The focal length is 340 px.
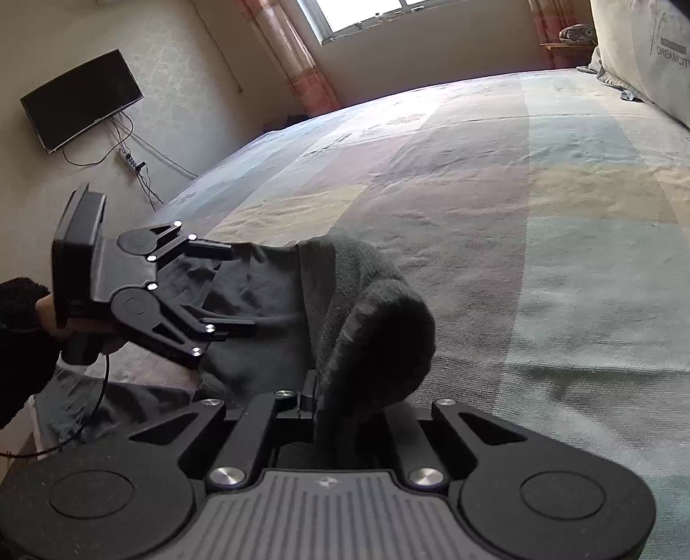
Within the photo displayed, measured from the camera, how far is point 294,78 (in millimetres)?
2286

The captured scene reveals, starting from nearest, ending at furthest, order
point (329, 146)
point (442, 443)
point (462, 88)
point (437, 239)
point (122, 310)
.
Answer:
point (442, 443) < point (122, 310) < point (437, 239) < point (329, 146) < point (462, 88)

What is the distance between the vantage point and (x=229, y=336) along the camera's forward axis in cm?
32.6

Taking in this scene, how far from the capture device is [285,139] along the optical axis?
1.287 metres

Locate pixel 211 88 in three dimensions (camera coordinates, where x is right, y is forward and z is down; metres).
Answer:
(-1.013, 2.173, -1.513)

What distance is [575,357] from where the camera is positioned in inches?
6.82

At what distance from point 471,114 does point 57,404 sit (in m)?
1.005

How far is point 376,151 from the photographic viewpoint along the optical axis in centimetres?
64.1

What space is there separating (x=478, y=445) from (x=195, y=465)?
0.064 metres

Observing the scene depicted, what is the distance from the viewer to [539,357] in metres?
0.187

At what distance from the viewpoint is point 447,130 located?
1.929ft

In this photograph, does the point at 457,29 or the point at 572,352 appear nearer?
the point at 572,352

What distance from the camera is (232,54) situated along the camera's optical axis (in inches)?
88.04

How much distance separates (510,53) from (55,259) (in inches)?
94.86

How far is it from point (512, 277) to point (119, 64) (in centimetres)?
241.6

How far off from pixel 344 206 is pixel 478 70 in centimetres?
205.4

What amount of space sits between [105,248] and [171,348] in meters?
0.130

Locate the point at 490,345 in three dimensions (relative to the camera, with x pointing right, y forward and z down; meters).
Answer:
(0.099, 0.211, 0.043)

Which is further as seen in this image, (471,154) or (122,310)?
(471,154)

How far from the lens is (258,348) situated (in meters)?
0.302

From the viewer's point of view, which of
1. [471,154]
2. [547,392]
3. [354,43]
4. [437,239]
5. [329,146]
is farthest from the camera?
[354,43]

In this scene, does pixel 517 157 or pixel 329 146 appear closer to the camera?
pixel 517 157

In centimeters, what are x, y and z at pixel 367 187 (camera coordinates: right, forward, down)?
(3.4, 50.4, -14.2)
